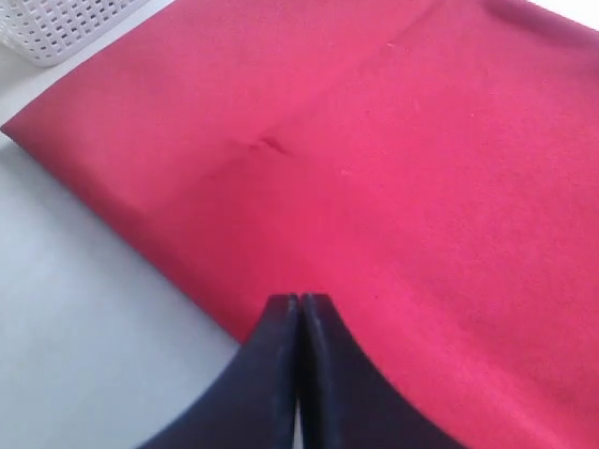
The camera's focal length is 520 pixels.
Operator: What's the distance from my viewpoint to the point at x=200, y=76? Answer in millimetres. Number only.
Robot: 367
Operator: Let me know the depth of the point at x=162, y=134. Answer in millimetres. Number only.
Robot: 336
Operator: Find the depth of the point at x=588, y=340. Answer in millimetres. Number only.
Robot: 252
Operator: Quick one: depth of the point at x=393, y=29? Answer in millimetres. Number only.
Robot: 372
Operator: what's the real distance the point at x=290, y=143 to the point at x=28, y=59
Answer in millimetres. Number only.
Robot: 217
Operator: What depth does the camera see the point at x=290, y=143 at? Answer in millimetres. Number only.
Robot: 324
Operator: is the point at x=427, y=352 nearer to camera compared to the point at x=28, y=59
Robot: Yes.
